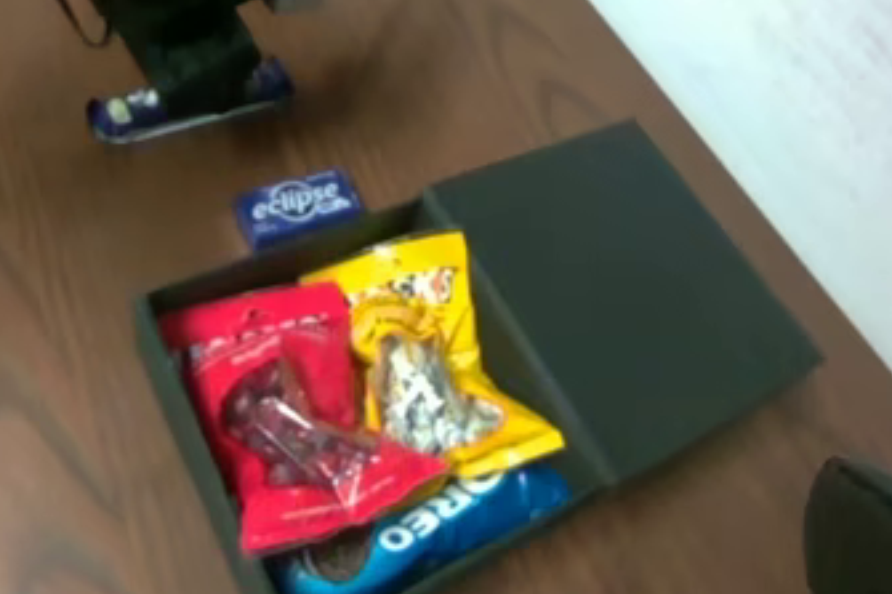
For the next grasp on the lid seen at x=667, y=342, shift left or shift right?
right
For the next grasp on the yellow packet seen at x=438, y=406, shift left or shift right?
right
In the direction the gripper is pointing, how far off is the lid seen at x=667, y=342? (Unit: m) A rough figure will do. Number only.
0.36
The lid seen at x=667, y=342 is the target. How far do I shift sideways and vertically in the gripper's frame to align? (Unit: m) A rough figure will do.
right: 0.17 and down: 0.21
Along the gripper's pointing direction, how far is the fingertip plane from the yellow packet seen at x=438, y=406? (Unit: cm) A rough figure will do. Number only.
31
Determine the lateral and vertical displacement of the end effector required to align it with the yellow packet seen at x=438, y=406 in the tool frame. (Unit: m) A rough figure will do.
right: 0.03 and down: 0.22
